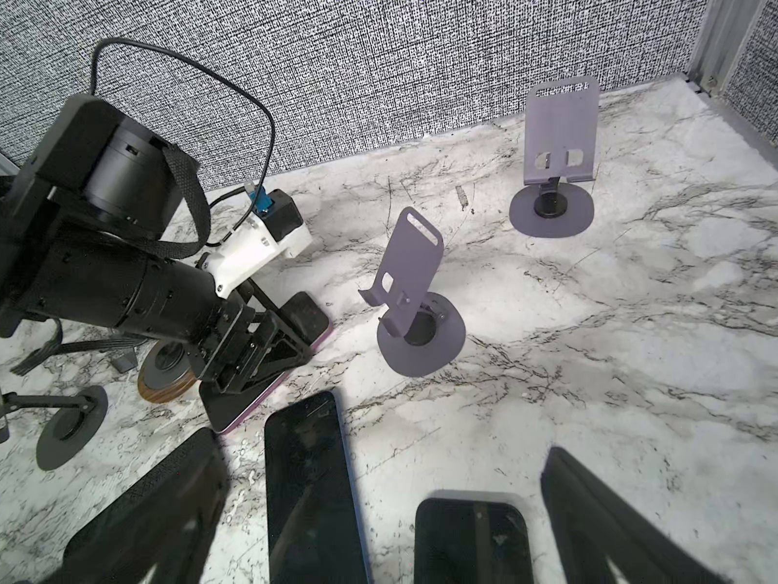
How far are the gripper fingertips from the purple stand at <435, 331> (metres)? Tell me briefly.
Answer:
The separation between the fingertips and the purple stand at <435, 331> measures 0.228 meters.
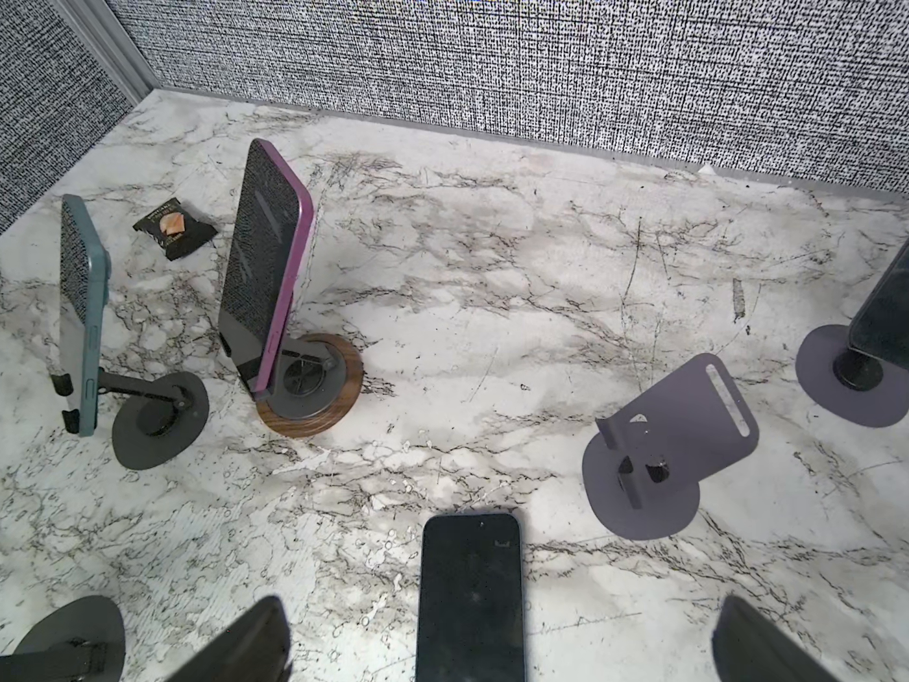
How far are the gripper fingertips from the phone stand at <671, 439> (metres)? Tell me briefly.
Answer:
The separation between the fingertips and the phone stand at <671, 439> measures 0.193 meters.
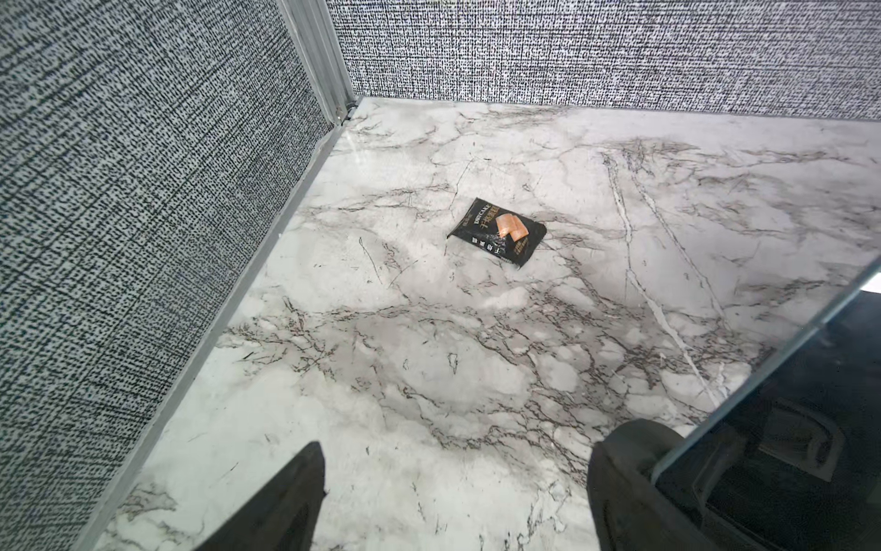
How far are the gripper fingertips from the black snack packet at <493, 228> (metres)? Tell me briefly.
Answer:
The separation between the fingertips and the black snack packet at <493, 228> measures 0.208 meters.
